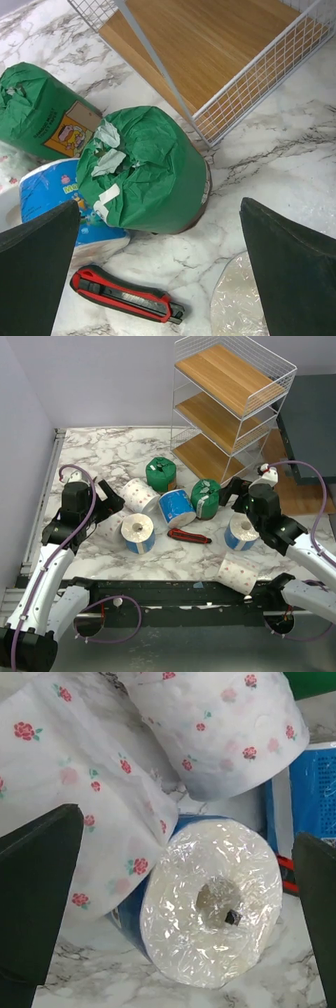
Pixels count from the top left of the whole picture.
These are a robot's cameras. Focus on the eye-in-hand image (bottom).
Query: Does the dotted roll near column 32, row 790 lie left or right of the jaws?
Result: Easy: left.
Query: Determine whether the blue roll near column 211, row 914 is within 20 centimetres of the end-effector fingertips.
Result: yes
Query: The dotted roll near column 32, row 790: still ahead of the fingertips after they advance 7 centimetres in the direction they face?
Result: no
